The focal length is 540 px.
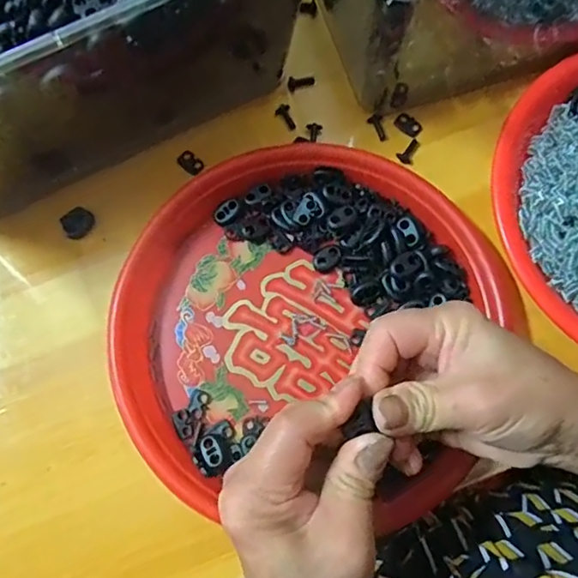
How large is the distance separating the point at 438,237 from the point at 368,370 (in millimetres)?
136

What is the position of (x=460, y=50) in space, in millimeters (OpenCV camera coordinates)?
(115, -159, 362)

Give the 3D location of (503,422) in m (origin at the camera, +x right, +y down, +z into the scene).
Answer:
(0.094, 0.059, 0.239)

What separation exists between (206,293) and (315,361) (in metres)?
0.08

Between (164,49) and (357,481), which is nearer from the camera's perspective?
(357,481)

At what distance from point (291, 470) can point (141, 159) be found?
10.24 inches

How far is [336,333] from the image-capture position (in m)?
0.35

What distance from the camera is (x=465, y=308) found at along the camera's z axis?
0.27 meters

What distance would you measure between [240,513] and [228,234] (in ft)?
0.63

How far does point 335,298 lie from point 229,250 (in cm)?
7.8

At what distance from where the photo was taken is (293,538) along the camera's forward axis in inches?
8.74

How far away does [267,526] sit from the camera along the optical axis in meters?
0.22

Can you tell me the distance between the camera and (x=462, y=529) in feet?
1.07

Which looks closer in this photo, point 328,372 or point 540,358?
point 540,358

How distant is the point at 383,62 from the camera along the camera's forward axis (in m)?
0.37

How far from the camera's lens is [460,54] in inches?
14.32

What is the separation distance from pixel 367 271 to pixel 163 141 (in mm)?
178

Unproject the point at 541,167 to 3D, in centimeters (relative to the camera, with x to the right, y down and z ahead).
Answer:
(16.6, -8.0, 35.8)

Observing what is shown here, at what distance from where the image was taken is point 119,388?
0.32 metres

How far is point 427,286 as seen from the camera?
34.1cm

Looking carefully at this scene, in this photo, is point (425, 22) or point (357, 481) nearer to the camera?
point (357, 481)
